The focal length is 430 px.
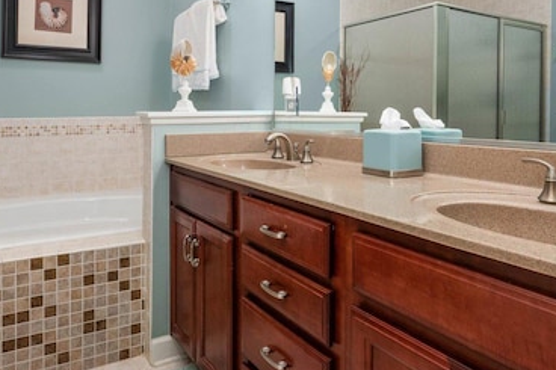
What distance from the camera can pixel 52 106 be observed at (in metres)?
2.69

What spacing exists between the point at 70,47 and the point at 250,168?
1.78 m

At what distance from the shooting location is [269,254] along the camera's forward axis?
47.4 inches

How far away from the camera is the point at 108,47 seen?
2.85 m

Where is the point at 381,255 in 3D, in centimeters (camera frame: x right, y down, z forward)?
(19, 13, 86)

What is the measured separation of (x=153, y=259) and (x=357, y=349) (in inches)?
44.9

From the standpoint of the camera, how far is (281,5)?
1.98 meters

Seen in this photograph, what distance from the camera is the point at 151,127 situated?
172 cm

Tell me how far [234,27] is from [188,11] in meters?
0.44

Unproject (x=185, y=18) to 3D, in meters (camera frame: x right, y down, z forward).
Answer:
(-0.60, -1.08, 2.61)

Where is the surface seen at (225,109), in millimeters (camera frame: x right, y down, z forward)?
(-325, -466, 2548)

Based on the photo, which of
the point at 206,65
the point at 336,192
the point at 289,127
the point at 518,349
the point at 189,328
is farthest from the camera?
the point at 206,65

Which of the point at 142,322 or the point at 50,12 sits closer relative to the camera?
the point at 142,322

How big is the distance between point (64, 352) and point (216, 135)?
1.09 meters

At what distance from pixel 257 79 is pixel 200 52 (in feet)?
1.59

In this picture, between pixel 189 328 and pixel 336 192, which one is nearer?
pixel 336 192

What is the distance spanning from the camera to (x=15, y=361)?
1.62 metres

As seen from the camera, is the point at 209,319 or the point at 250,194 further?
the point at 209,319

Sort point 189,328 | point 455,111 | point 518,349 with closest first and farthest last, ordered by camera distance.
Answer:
point 518,349 < point 455,111 < point 189,328

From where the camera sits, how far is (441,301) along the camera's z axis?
757mm

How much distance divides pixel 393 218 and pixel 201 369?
3.64ft

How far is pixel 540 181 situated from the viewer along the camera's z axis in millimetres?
1164

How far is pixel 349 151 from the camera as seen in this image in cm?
170
